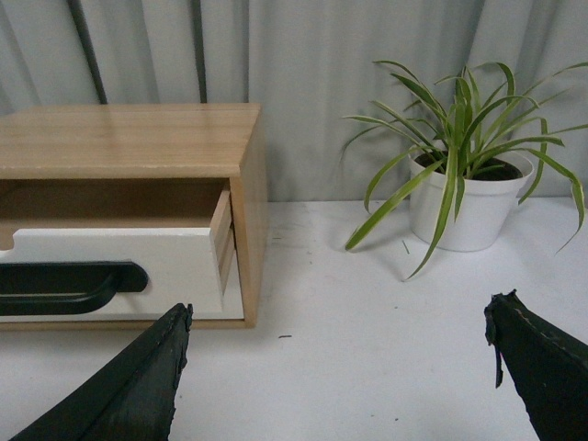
The camera depth at the point at (433,36) is 0.553 m.
The camera depth at the point at (471,120) is 0.505 m.
The camera depth at the point at (361,193) is 0.698 m.
The camera depth at the point at (408,302) is 0.472 m.
The camera depth at the point at (27,271) is 0.266 m.
The camera depth at the point at (474,186) is 0.488 m.
The camera depth at the point at (214,52) is 0.544 m.
